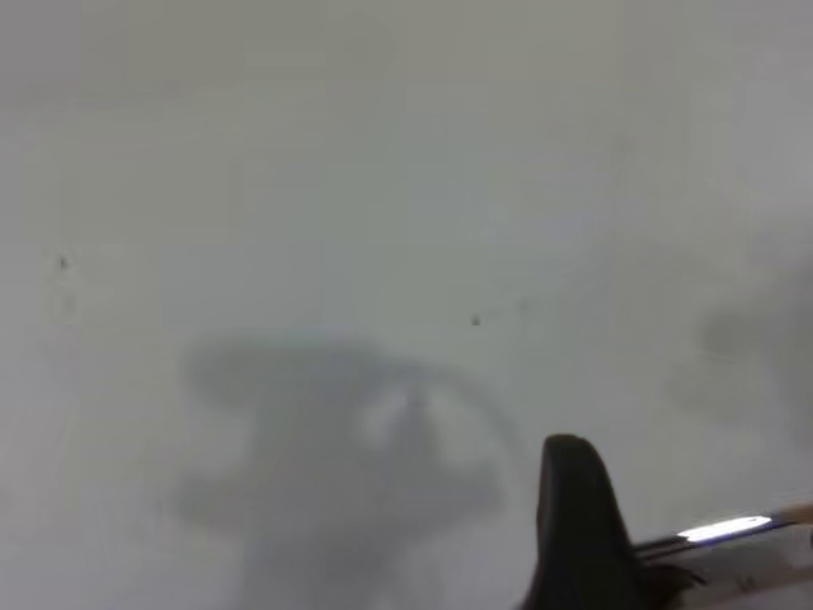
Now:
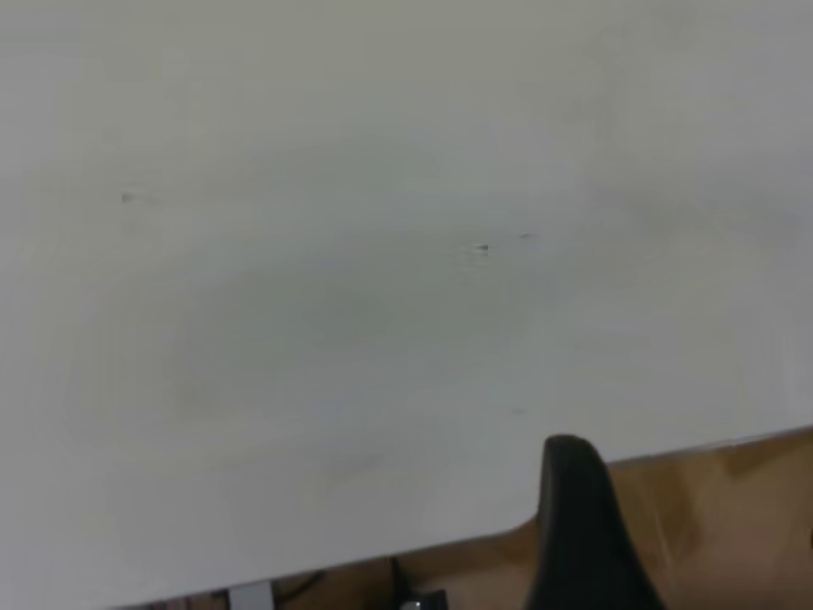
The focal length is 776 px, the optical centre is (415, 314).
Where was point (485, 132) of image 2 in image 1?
[475, 184]
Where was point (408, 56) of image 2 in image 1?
[387, 81]
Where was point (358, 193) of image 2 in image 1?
[332, 261]
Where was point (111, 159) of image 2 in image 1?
[38, 218]
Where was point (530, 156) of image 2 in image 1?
[524, 215]
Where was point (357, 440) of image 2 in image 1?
[337, 545]
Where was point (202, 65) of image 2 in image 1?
[138, 89]
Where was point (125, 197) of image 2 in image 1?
[60, 268]
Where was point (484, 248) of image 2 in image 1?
[471, 327]
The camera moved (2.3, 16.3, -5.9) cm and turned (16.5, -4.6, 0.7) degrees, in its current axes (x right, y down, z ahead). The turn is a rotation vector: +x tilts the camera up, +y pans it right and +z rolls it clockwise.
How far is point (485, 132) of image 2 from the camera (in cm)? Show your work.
Same point in image 1: (475, 184)
Lens distortion: small
With the camera's turn undone = (475, 184) rotated by (-16.5, 4.6, -0.7) degrees = (538, 408)
Disparity in y = 408 − 132 = 276 px
Pixels from centre = 408 − 314 = 94 px
Depth = (focal length × move down − pixels from centre × move ahead) ÷ disparity = (776 × 16.3 − 94 × (-5.9)) ÷ 276 = (12648.8 − (-554.6)) ÷ 276 = 13203.4 ÷ 276 = 47.8 cm
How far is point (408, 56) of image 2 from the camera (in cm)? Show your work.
Same point in image 1: (387, 81)
Lens distortion: small
With the camera's turn undone = (387, 81) rotated by (-16.5, 4.6, -0.7) degrees = (448, 311)
Disparity in y = 311 − 56 = 255 px
Pixels from centre = 311 − 314 = -3 px
Depth = (focal length × move down − pixels from centre × move ahead) ÷ disparity = (776 × 16.3 − (-3) × (-5.9)) ÷ 255 = (12648.8 − 17.7) ÷ 255 = 12631.1 ÷ 255 = 49.5 cm
